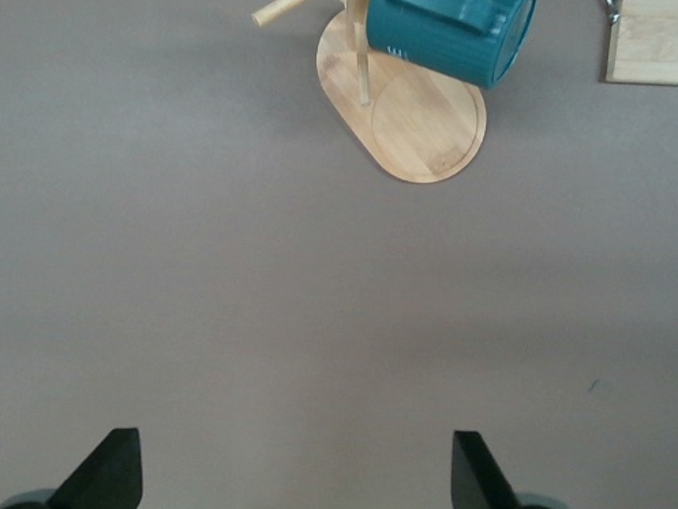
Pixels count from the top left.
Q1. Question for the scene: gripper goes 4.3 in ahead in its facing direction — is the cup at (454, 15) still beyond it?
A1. Yep

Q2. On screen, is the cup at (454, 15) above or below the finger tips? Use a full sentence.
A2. The cup at (454, 15) appears above the finger tips in the picture.

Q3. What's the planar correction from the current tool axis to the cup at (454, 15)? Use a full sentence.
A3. The sideways and vertical offset from the gripper's axis to the cup at (454, 15) is 3.5 in to the right and 8.0 in up.

